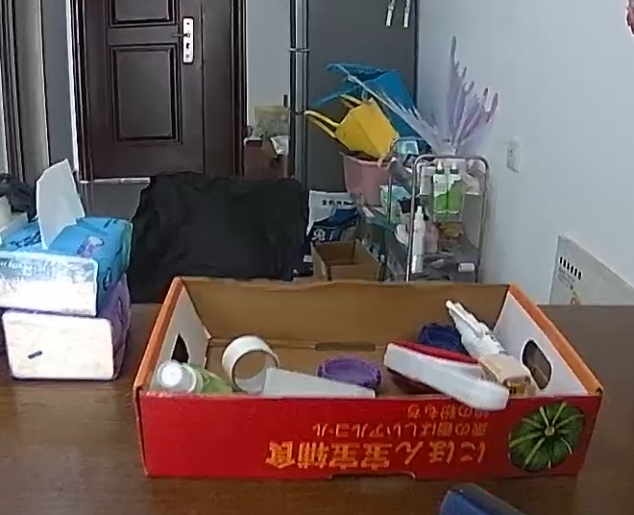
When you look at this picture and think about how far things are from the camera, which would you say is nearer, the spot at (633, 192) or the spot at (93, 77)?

The spot at (633, 192), it seems.

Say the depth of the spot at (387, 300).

0.68 metres, roughly.

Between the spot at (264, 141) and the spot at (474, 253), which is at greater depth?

I'd go with the spot at (264, 141).

